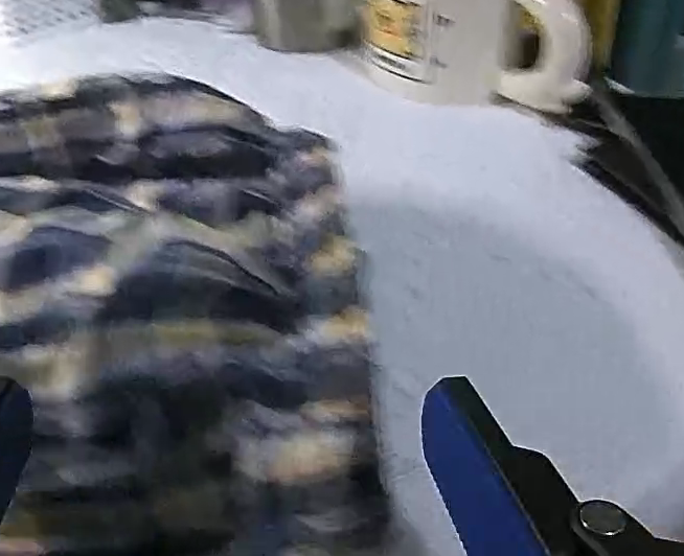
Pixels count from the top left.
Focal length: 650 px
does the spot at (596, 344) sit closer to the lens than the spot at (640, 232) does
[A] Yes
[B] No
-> A
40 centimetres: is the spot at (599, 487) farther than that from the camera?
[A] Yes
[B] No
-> B
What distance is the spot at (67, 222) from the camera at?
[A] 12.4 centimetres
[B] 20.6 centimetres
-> B
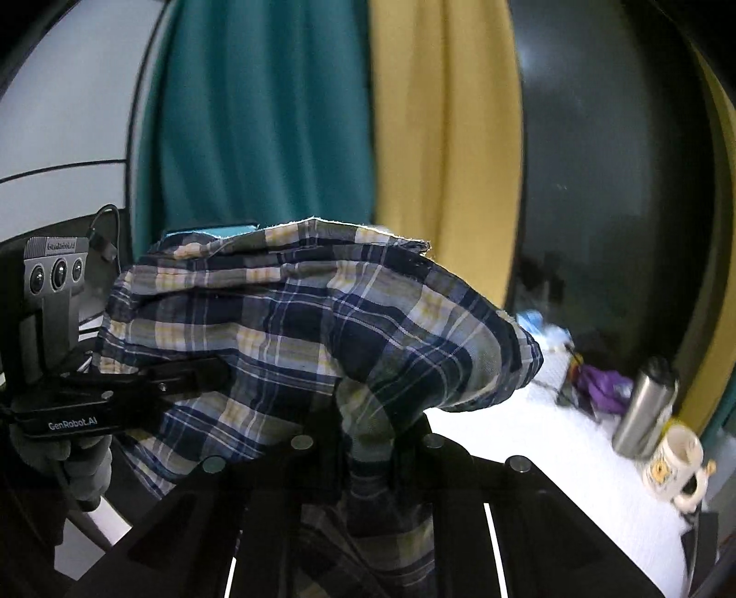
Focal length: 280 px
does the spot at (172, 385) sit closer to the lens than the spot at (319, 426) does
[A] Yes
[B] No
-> B
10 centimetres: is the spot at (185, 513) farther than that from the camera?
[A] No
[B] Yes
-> A
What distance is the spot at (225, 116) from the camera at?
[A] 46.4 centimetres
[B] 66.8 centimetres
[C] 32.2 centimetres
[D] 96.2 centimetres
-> A
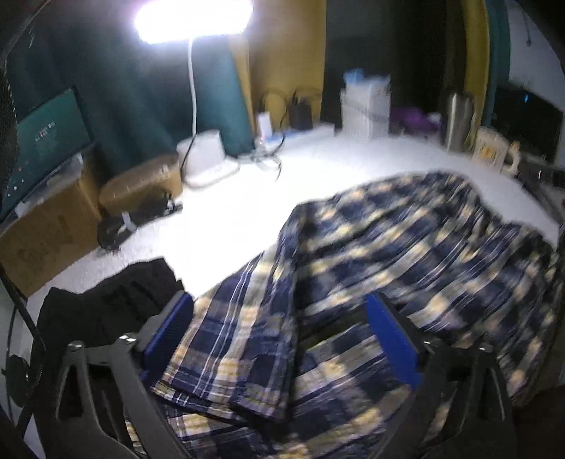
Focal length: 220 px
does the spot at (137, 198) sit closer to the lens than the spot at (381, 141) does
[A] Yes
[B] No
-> A
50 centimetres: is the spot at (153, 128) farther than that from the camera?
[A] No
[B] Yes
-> A
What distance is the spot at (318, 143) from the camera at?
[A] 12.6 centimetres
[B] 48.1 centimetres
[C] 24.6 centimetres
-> B
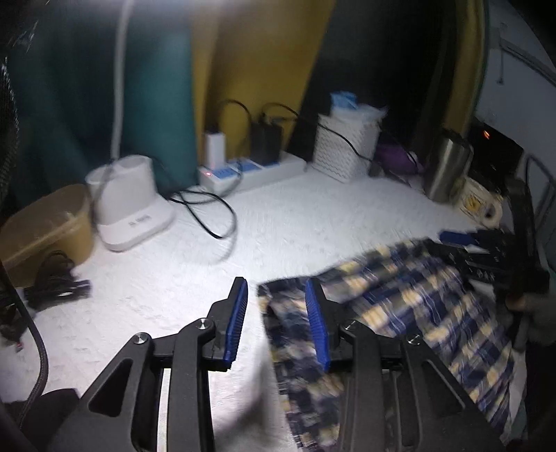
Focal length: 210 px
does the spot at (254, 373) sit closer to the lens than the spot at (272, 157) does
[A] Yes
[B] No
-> A
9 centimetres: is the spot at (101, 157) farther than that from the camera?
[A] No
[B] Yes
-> B
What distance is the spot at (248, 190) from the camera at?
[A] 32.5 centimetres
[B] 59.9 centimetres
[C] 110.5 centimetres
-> A
